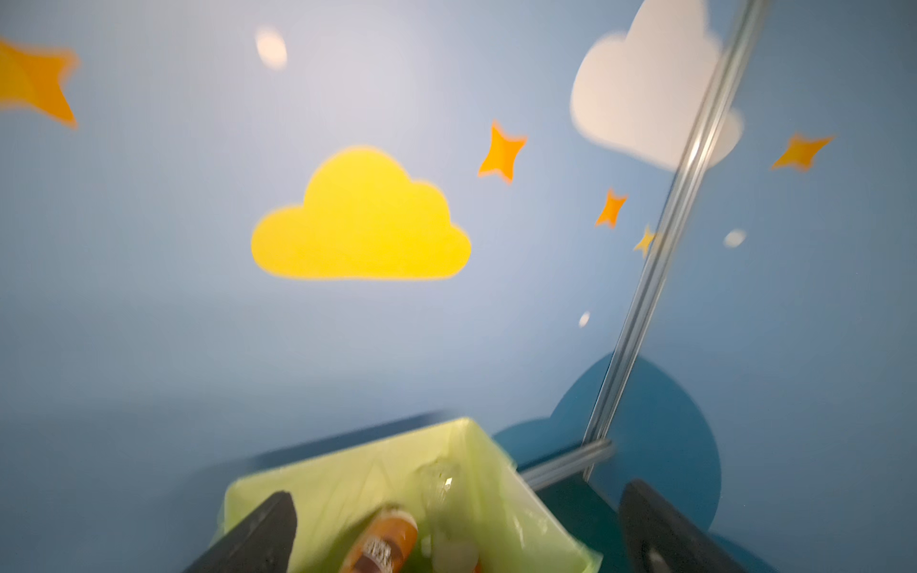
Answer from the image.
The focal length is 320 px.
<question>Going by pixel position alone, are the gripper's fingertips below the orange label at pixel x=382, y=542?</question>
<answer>no</answer>
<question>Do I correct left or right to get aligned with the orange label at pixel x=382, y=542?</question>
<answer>left</answer>
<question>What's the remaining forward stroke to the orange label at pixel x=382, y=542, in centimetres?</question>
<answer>14.5</answer>
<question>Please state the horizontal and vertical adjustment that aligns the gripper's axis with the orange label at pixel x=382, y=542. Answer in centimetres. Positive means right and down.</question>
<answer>-7.2, 27.5</answer>
